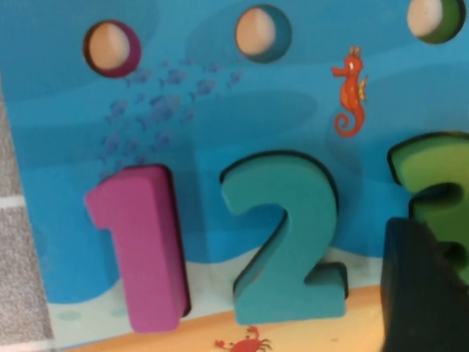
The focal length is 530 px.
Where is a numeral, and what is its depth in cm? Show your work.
Location: (283, 286)
Edge pixels: (275, 151), (293, 319)
Apparent size = √((293 − 275)² + (319 − 151)²) = 169 px
Real size ≈ 3.9 cm
Depth = focal length × real size ÷ apparent size = 530 × 3.9 ÷ 169 = 12.2 cm
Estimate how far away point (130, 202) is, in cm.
11.6
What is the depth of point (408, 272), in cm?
8.8
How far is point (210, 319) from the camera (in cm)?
13.2
